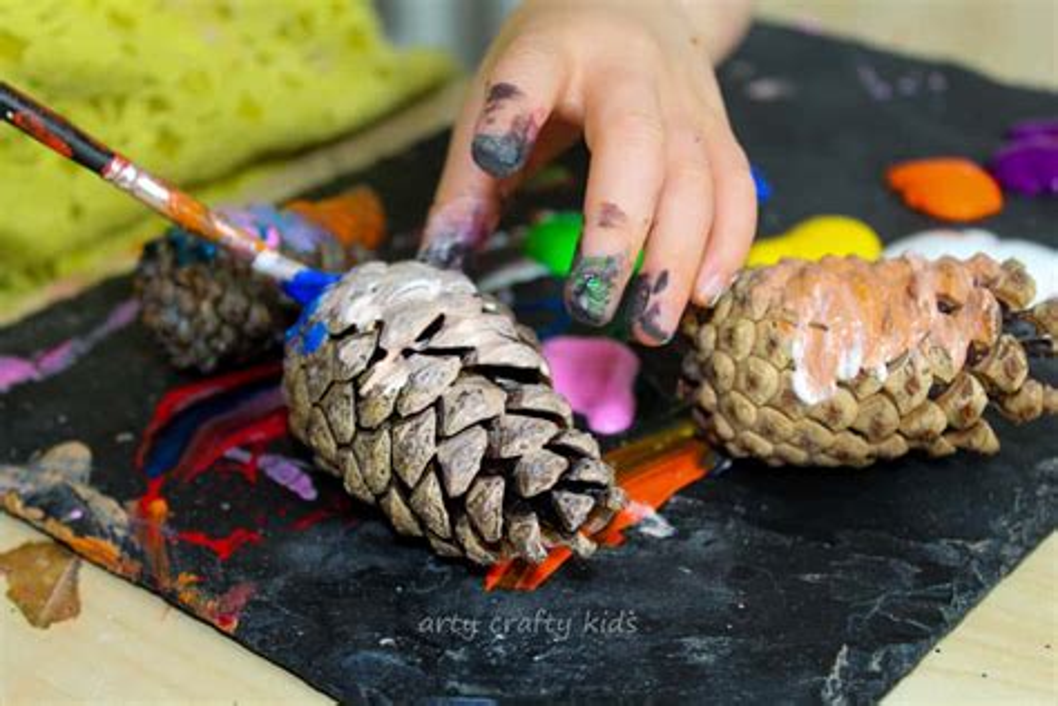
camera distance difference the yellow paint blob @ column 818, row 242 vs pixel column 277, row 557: 8.4 centimetres.
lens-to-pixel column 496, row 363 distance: 44.5 centimetres.
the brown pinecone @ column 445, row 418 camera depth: 43.6 centimetres.
